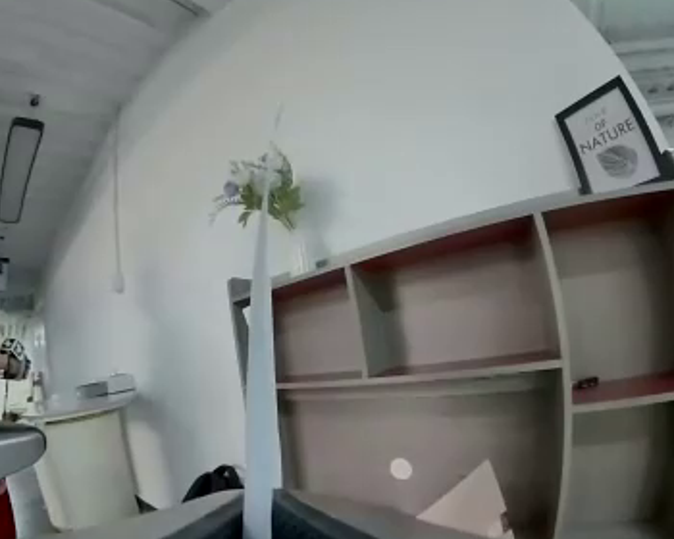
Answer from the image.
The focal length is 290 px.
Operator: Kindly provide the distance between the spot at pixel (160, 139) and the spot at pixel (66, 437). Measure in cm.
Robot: ~126.8 cm
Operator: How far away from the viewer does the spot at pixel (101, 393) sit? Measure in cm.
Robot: ~94.3 cm
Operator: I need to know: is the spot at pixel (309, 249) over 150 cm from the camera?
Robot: No
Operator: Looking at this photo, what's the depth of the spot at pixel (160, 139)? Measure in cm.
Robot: ~113.3 cm
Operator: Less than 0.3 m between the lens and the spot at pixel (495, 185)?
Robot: No
